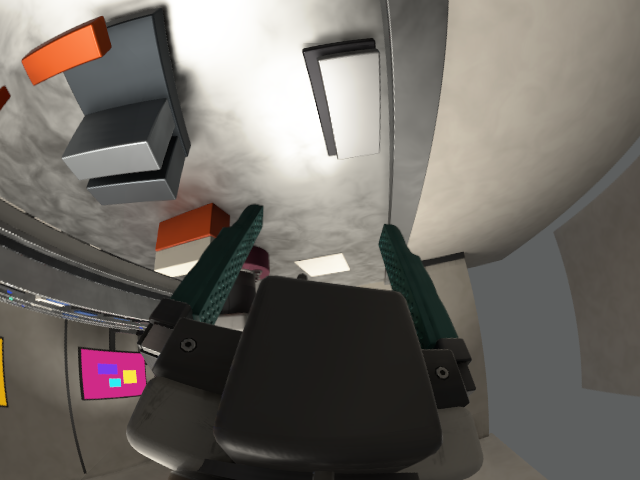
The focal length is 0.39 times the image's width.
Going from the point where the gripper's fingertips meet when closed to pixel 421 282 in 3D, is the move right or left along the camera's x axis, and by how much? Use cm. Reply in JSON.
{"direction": "right", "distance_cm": 4.6}

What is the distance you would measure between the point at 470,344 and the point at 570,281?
2.834 metres

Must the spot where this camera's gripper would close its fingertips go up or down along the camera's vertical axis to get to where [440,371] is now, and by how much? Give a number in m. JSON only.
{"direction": "down", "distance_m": 0.046}

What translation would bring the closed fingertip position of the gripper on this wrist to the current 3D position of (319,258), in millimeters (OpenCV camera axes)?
(-3, 58, 484)

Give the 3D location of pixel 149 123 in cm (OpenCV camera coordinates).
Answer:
(-13.0, -8.9, 14.6)

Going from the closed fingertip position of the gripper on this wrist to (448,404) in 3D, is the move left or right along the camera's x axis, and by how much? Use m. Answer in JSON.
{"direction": "right", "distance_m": 0.030}

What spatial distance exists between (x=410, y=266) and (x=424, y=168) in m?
0.233

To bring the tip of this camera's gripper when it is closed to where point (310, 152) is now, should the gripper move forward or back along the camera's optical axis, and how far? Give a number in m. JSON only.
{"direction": "forward", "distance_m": 0.118}

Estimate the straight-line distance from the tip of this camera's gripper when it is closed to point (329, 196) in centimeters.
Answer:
22.3

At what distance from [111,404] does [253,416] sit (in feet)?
16.669

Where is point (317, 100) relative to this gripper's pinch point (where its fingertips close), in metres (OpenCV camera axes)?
(-0.004, -0.119, 0.039)

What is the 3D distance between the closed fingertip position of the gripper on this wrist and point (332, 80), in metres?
0.121

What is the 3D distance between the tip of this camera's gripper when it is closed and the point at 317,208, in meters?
0.250

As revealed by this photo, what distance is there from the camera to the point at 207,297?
0.083 metres

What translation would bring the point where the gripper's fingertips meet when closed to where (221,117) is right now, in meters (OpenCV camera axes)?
(-0.100, -0.113, 0.049)

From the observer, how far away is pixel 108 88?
12.9 cm

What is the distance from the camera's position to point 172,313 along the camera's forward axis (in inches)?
2.72

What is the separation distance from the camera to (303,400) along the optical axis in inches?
1.10

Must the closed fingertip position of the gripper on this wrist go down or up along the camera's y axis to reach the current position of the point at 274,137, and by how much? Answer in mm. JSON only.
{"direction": "up", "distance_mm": 102}

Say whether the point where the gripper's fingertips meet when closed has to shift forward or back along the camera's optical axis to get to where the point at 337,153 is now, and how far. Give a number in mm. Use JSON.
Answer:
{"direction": "forward", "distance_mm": 96}
